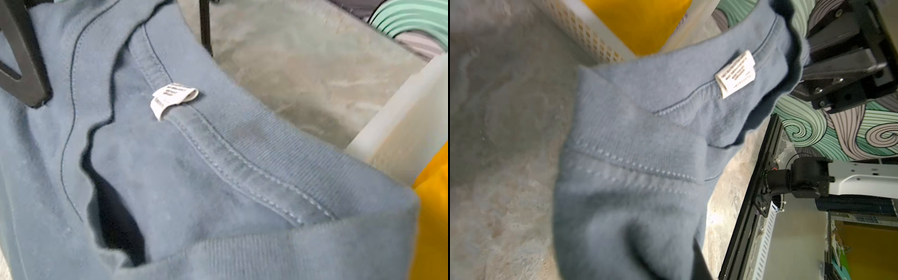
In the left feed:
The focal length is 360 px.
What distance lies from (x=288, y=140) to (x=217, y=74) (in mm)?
43

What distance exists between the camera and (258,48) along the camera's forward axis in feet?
1.818

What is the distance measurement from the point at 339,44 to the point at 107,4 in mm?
443

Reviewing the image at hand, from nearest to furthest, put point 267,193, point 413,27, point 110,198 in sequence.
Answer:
point 267,193 < point 110,198 < point 413,27

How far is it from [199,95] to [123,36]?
5.2cm

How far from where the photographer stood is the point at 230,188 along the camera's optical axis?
0.107 meters

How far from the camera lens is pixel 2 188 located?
0.199 meters

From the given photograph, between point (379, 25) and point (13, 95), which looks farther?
point (379, 25)

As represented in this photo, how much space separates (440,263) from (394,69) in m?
0.294

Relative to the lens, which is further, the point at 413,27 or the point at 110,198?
the point at 413,27

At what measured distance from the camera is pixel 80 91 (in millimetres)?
163

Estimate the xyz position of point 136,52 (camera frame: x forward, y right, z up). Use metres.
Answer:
(0.162, -0.039, 0.037)

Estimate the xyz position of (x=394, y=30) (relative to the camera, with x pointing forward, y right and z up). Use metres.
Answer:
(0.566, 0.271, 0.161)

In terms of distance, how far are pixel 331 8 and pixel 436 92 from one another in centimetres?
30.1

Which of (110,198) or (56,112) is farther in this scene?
(56,112)

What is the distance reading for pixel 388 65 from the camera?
20.40 inches

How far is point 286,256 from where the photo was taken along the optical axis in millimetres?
81

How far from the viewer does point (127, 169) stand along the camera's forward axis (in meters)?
0.137

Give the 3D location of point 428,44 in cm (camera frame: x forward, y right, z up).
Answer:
(53.0, 30.4, 13.2)

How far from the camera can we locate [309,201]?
0.317 feet

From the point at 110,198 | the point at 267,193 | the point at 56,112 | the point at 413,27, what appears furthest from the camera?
the point at 413,27

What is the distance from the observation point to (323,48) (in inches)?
21.46

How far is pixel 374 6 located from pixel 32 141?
564 mm
